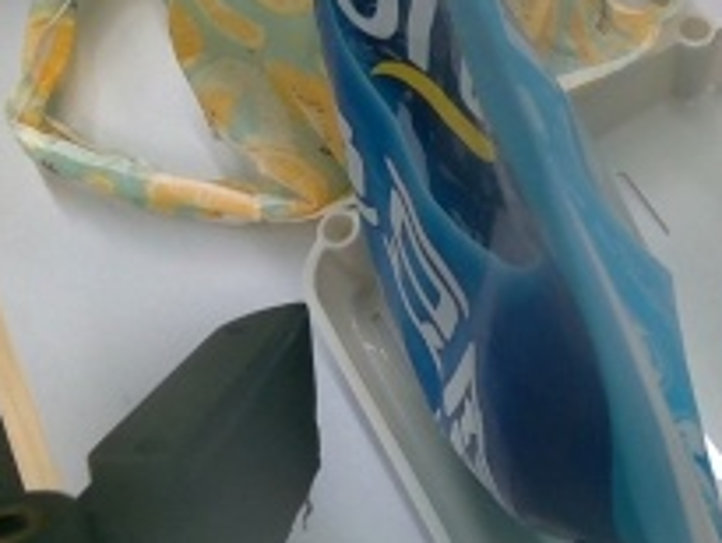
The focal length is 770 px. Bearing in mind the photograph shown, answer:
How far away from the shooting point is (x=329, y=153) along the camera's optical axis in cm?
31.6

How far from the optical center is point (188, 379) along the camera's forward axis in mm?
85

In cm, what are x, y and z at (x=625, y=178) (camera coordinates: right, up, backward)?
(11.1, 4.0, -31.1)

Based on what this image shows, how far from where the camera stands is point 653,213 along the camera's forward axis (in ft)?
0.99

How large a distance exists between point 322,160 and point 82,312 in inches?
5.03

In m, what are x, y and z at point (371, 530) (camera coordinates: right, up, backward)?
(0.005, -0.096, -0.285)

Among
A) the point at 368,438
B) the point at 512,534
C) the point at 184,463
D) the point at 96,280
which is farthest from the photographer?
the point at 96,280

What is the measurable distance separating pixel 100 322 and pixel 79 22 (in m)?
0.16

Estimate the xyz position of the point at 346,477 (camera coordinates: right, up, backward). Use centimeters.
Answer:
(-0.4, -7.8, -29.5)

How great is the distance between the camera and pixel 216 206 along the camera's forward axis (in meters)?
0.33

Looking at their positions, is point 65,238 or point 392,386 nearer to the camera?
point 392,386

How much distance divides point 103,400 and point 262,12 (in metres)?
0.17

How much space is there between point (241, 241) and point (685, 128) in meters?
0.20

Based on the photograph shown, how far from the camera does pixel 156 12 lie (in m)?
0.41

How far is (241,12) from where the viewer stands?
27.2 centimetres

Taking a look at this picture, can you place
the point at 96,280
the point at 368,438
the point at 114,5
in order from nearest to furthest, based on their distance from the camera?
the point at 368,438 < the point at 96,280 < the point at 114,5

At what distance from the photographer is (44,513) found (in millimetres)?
69

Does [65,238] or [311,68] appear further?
[65,238]

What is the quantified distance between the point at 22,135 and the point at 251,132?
0.11 meters

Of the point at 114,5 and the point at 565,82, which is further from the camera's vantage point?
the point at 114,5

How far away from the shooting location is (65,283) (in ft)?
1.20

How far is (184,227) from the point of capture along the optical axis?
1.180 feet

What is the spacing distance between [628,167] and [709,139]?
37 millimetres
